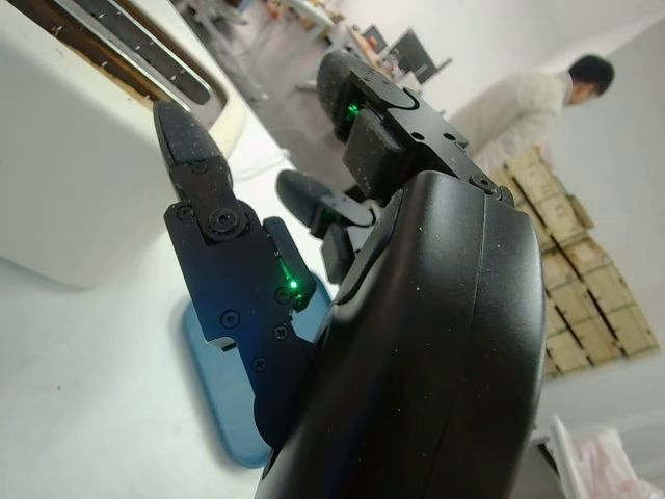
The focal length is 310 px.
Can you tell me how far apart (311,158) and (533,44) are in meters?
2.435

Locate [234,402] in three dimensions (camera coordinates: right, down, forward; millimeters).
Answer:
(-79, 139, 276)

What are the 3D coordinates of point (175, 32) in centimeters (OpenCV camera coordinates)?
(-10.3, -14.8, 21.6)

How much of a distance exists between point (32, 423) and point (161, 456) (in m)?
0.083

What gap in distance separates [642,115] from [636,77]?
332 millimetres

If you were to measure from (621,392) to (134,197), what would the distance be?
451.2cm

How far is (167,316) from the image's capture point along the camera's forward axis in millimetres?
274

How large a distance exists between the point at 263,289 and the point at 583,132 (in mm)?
3778

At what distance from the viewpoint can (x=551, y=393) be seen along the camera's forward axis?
3.241m

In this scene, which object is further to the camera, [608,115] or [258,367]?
[608,115]

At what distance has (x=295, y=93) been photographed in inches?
126.67

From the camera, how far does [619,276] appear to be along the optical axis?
9.618 ft

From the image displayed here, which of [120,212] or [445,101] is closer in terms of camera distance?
[120,212]

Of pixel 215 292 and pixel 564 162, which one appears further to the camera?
pixel 564 162

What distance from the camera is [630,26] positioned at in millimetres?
2576

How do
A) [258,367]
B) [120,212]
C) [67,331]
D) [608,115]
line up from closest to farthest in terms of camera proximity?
1. [258,367]
2. [120,212]
3. [67,331]
4. [608,115]

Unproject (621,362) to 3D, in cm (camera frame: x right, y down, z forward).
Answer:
(300.0, 117.6, 306.9)

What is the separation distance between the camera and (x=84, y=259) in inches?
8.21

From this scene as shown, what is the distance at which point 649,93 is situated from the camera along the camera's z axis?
2.571m

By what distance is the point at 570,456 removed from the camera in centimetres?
120.4

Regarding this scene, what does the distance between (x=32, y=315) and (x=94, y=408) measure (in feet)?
0.244

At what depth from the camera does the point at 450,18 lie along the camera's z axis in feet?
10.357

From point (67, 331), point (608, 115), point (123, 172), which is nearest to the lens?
point (123, 172)
